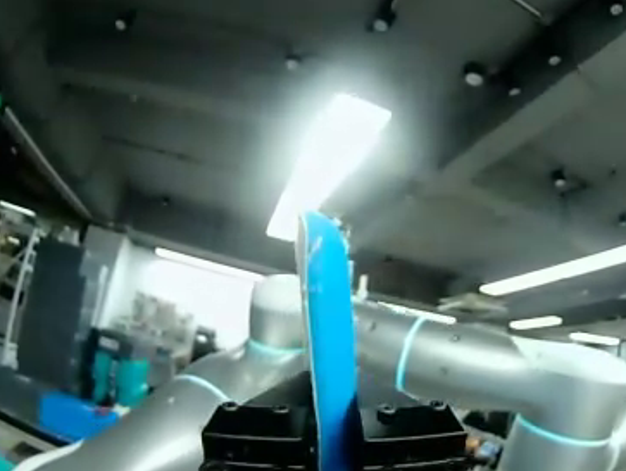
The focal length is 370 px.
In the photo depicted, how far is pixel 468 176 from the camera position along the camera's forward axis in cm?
240.6

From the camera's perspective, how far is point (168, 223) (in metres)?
4.458

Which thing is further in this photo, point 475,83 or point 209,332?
point 209,332

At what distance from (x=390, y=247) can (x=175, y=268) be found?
277.0 cm

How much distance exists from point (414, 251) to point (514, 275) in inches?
47.04

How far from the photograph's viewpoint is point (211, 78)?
2409 mm

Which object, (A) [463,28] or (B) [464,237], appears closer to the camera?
(A) [463,28]

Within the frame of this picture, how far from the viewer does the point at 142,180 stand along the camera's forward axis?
13.332 ft

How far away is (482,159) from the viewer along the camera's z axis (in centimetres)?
218.8

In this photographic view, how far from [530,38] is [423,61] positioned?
26.11 inches

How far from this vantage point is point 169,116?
284.1cm

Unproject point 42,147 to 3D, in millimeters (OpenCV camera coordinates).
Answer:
(-2803, -915, 2919)

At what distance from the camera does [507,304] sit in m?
4.806

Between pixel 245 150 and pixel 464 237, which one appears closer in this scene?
pixel 245 150

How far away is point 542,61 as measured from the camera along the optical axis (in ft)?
4.989

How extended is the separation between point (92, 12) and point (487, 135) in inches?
110.94

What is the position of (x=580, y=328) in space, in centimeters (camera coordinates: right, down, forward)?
(404.4, 140.6, 432.8)

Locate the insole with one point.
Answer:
(326, 389)
